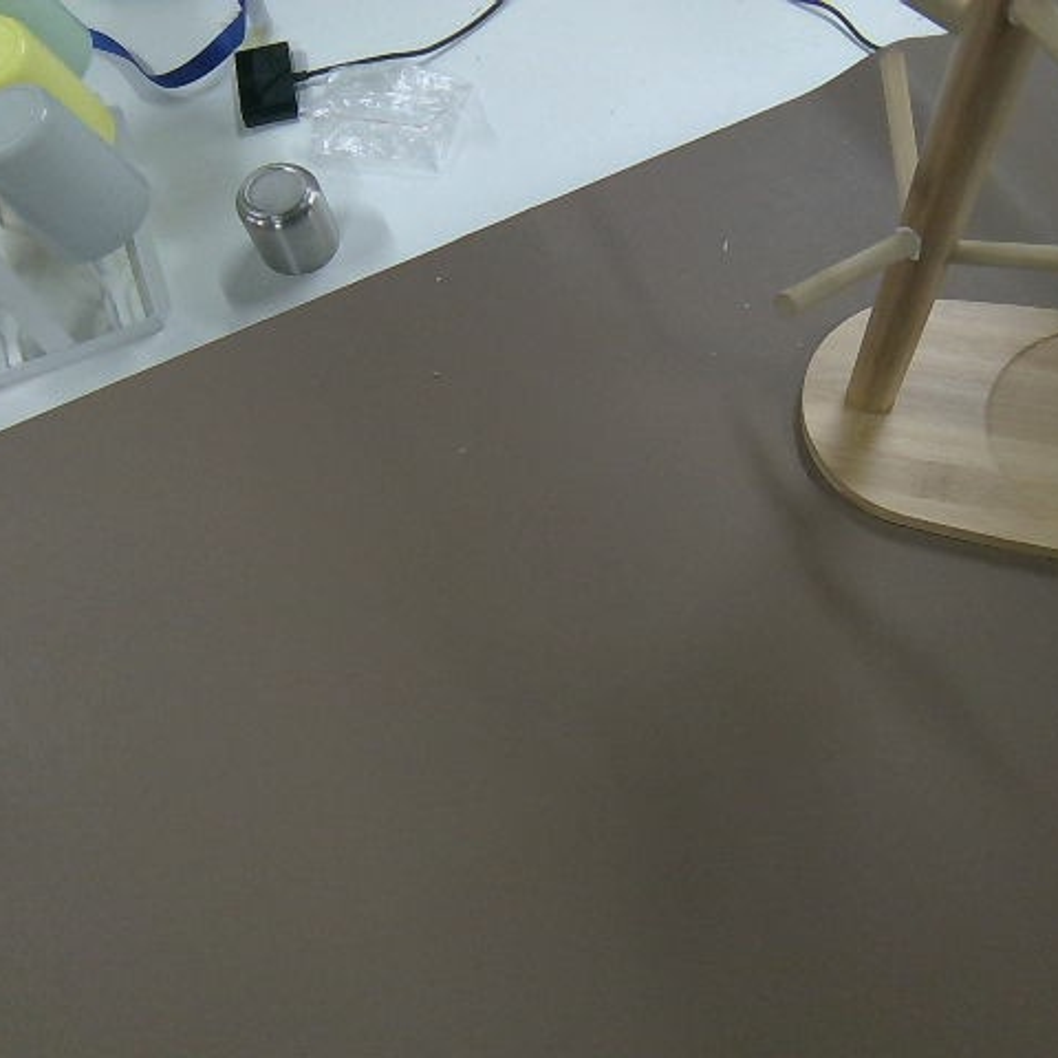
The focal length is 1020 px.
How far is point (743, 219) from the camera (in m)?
0.582
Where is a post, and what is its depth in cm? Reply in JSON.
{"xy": [992, 54], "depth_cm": 31.9}
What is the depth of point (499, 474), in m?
0.527
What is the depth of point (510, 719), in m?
0.475
